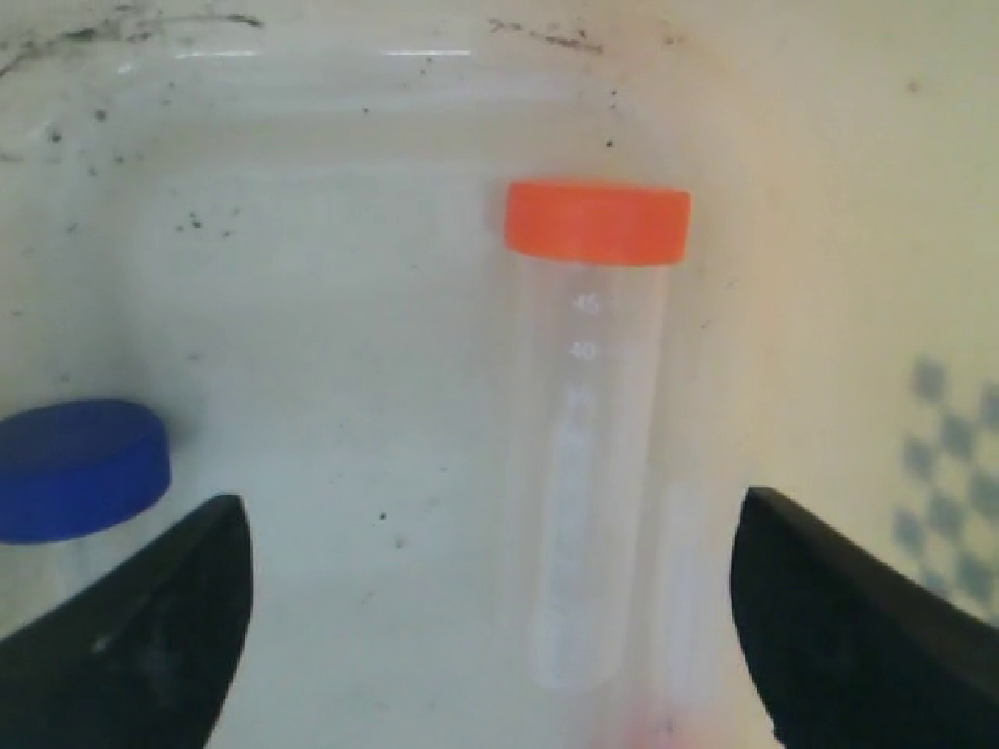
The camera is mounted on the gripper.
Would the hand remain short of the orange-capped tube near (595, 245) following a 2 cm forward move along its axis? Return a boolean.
true
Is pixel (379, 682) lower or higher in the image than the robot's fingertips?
lower
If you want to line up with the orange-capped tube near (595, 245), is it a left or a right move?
right
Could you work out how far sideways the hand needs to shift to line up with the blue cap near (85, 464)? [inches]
left: 2.8 in
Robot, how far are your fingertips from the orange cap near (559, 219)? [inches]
around 2.4 in
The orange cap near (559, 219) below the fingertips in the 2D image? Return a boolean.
false
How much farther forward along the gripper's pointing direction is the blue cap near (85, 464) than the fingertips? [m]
around 0.018 m
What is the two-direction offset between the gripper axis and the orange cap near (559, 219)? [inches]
right: 0.5 in, up: 1.7 in
